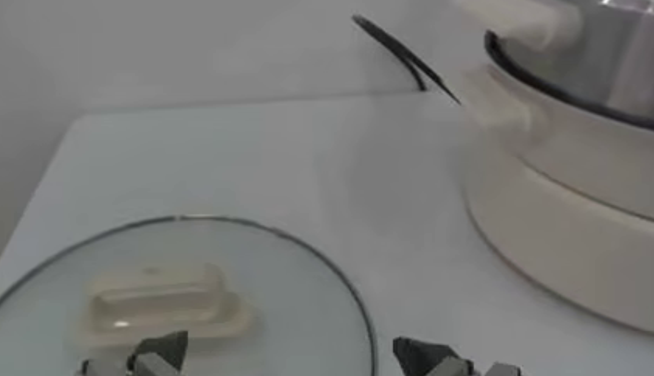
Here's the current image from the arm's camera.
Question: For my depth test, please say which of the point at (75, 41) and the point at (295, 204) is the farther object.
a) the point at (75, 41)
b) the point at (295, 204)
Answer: a

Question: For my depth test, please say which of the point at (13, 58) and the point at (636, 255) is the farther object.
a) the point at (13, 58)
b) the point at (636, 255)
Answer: a

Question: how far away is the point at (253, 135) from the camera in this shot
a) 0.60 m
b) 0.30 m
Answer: a

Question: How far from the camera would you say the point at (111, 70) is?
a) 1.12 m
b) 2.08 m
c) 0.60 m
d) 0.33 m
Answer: c

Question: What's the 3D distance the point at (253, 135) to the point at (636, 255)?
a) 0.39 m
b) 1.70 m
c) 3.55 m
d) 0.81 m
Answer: a

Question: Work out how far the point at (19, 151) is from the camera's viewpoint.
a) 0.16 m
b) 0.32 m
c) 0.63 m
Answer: c

